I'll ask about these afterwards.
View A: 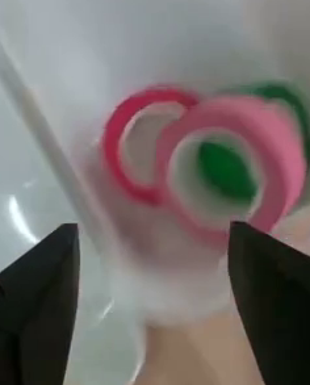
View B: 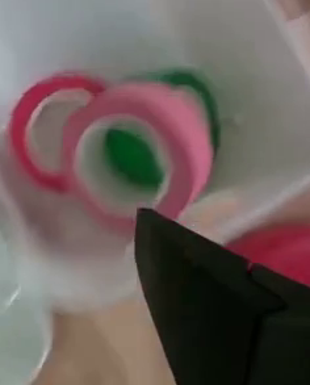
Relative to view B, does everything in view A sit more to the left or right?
right
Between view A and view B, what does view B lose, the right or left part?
left
